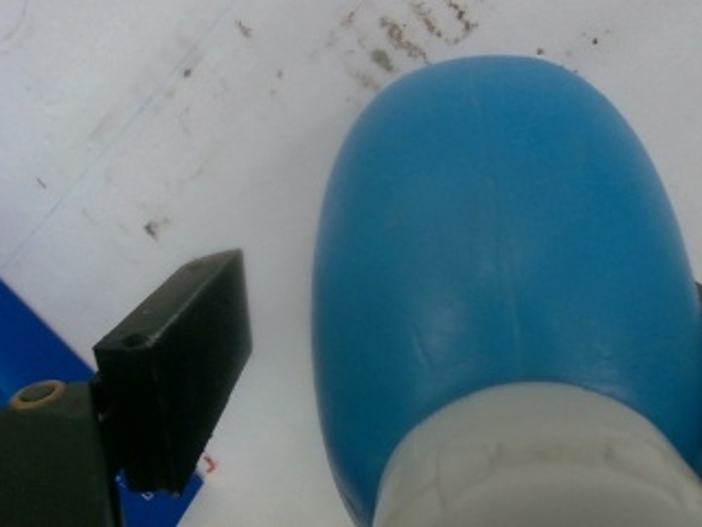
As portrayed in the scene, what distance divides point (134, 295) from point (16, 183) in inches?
3.02

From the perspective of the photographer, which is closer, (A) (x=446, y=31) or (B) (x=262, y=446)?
(A) (x=446, y=31)

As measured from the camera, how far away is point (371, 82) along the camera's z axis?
0.661 feet

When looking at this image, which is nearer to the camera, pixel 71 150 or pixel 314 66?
pixel 314 66

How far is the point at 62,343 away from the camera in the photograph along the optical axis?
25.8 centimetres

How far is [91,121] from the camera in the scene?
224 mm

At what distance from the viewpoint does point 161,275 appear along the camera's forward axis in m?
0.242

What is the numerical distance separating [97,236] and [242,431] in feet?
0.413

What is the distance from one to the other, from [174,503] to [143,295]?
0.110 meters

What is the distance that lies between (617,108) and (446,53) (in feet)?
0.243

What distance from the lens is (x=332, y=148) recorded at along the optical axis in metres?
0.212

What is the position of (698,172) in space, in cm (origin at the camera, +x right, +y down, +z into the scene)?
(14.7, -3.8, 19.2)

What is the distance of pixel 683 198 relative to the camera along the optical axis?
7.70 inches

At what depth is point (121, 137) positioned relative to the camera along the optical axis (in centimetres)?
22.4

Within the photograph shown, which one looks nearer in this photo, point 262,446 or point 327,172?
point 327,172

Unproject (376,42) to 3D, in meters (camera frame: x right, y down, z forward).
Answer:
(0.011, -0.091, 0.197)

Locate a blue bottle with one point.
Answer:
(507, 244)

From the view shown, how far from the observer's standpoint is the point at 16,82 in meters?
0.224
